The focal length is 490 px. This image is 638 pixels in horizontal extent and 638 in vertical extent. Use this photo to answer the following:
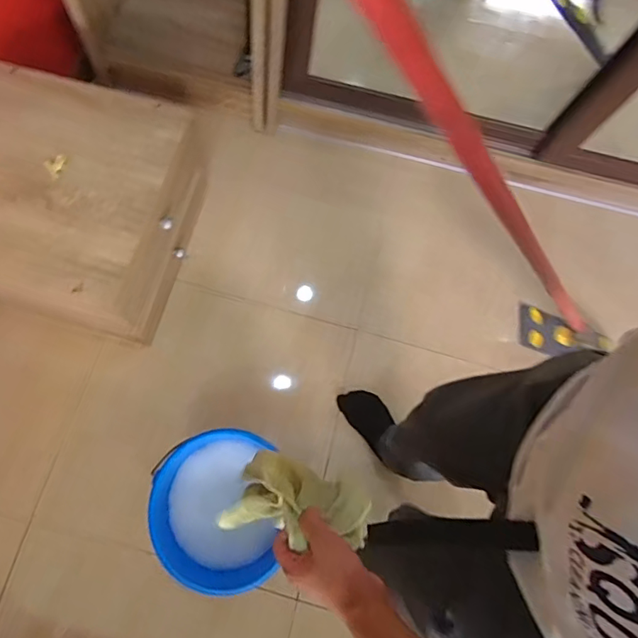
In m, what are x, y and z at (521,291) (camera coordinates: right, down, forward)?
(0.525, -0.082, 1.336)

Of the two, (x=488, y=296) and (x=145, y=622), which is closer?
(x=145, y=622)

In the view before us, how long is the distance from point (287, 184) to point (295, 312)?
1.100 feet

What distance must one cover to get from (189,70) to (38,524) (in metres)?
1.14

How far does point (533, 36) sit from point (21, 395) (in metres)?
1.73

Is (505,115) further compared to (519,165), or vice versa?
(505,115)

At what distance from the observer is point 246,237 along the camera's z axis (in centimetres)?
120.8

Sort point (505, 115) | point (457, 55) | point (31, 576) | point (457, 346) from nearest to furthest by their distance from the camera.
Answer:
point (31, 576)
point (457, 346)
point (457, 55)
point (505, 115)

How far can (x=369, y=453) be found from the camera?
115.0 centimetres

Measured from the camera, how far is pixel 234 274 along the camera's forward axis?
1.21m

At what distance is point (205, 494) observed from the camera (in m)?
0.93

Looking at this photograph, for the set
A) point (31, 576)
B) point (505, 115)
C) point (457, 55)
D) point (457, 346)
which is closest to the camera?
point (31, 576)

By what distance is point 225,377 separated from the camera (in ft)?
3.86

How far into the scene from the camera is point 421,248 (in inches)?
52.77

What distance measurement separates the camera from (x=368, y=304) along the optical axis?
4.137ft

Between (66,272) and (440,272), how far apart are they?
915 mm

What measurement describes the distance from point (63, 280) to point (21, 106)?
371 millimetres

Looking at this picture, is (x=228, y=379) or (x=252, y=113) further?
(x=252, y=113)

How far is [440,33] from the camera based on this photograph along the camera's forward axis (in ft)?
4.88

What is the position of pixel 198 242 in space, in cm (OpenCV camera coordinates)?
(-29.5, -18.9, 116.5)

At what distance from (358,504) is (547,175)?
95.0 cm

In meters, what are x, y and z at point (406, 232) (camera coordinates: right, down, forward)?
(0.234, -0.241, 1.345)

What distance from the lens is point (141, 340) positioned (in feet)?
3.77
